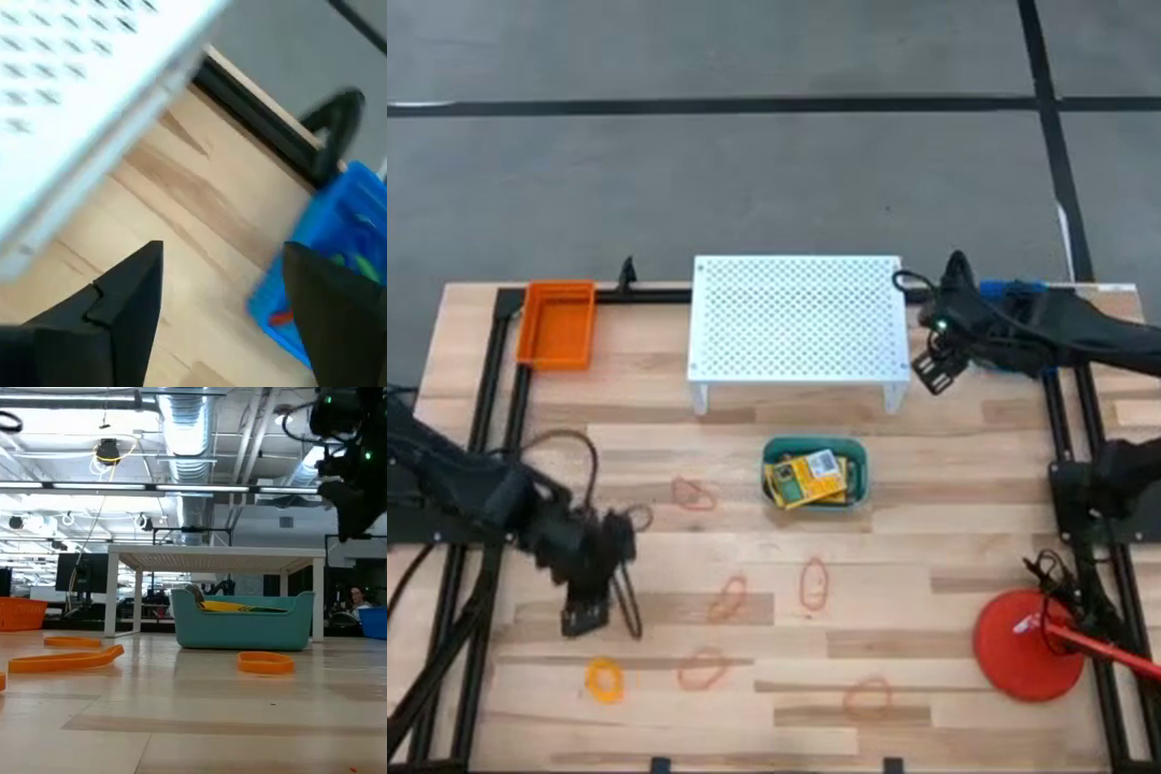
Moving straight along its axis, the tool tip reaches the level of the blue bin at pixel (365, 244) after 19 cm.
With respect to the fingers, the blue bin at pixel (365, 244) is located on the right.
